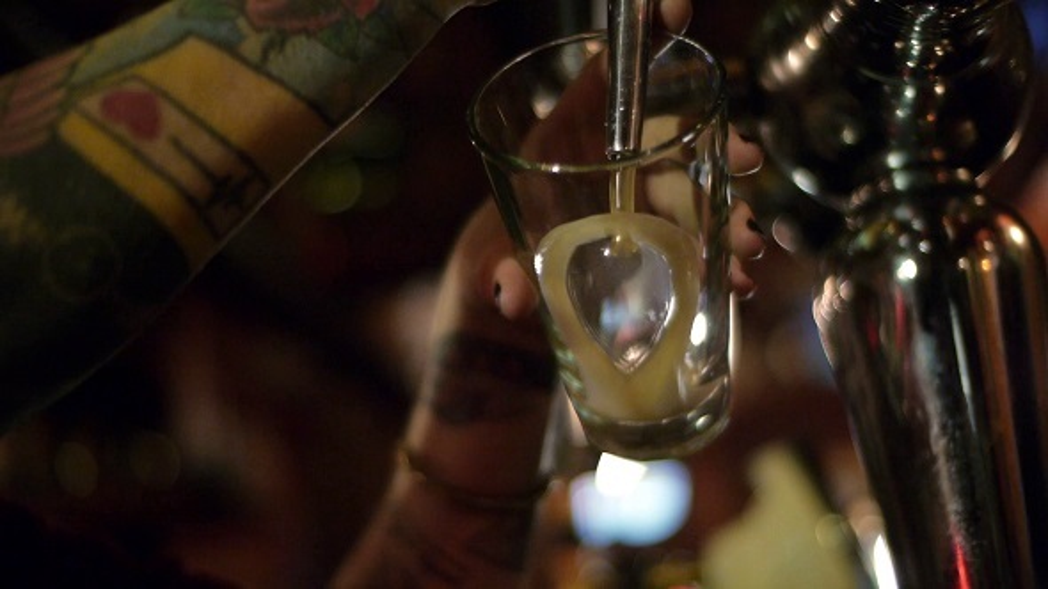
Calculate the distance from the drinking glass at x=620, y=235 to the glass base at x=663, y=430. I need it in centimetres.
8.5 centimetres
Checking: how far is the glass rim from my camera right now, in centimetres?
54.4 centimetres
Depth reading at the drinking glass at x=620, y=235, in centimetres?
55.7 centimetres
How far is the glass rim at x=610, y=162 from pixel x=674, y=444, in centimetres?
11.9 centimetres
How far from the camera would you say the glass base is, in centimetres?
60.3 centimetres
